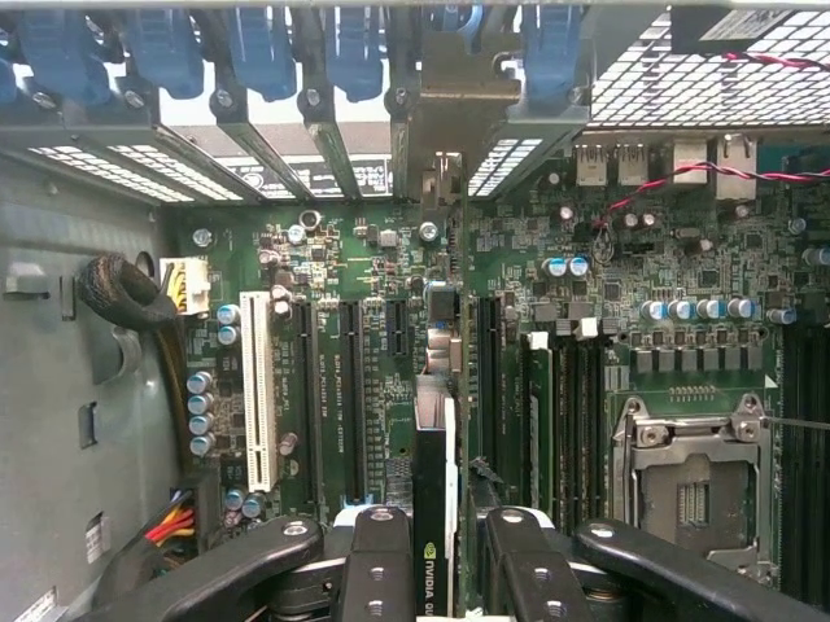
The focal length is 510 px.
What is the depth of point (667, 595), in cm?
8.4
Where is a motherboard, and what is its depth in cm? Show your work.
Pixel: (624, 331)
Edges: (189, 400), (783, 360)
Size in the image = sqrt((783 - 189)**2 + (400 - 360)**2) = 595 px
Physical size ~ 27.1 cm
Distance from the camera = focal length * physical size / size in the image = 510 * 27.1 / 595 = 23.2 cm
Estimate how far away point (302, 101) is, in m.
0.117
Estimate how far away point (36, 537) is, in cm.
14.4
